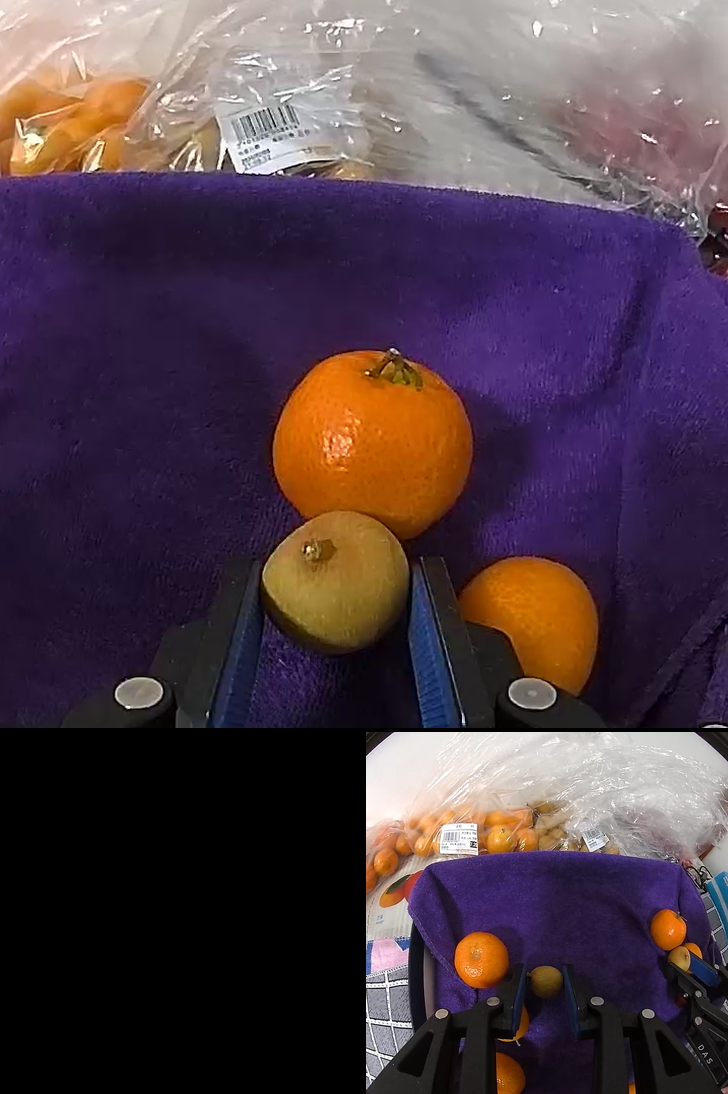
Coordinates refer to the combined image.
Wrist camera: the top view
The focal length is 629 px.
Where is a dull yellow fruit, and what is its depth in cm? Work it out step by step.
Pixel: (337, 582)
Edge pixels: (279, 626), (399, 539)
Size in the image = sqrt((399 - 279)**2 + (626 - 539)**2) = 148 px
Actual size ~ 2.7 cm
Distance = focal length * actual size / size in the image = 629 * 2.7 / 148 = 11.5 cm
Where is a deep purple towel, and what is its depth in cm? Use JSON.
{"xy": [142, 294], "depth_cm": 19.9}
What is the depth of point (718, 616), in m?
0.107
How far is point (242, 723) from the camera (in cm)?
8.4
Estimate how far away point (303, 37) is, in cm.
18.6
